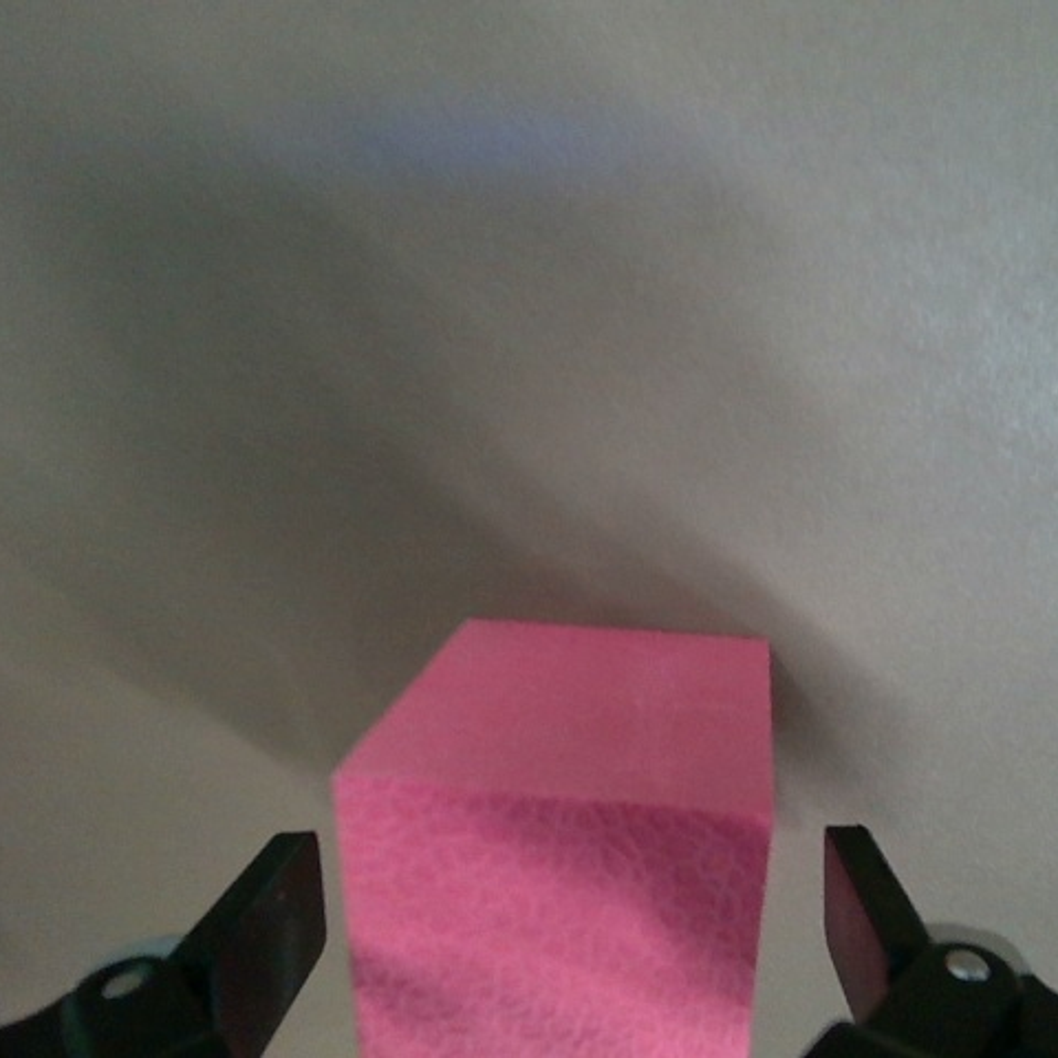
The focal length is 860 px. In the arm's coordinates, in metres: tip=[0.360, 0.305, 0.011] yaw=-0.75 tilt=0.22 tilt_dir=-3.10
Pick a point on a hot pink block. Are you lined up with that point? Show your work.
Hot pink block: pixel (558, 858)
Spot straight below the gripper: (575, 843)
Offset right in the picture: about 0.007 m
Offset up in the picture: about 0.028 m
Picture right, in the arm's axes = (cos(yaw), sin(yaw)) = (cos(-0.75), sin(-0.75)) = (0.732, -0.682)
Picture up, in the arm's axes = (-sin(yaw), cos(yaw)) = (0.682, 0.732)
Move = offset right * picture right + offset up * picture up = 0.007 * (0.732, -0.682) + 0.028 * (0.682, 0.732) = (0.024, 0.016) m
Goal = tip + move = (0.360, 0.305) + (0.024, 0.016) = (0.384, 0.321) m
Distance to move = sqrt(0.024^2 + 0.016^2) = 0.029 m
Lined up (within 0.02 m)? 0.029 >= 0.02, so no
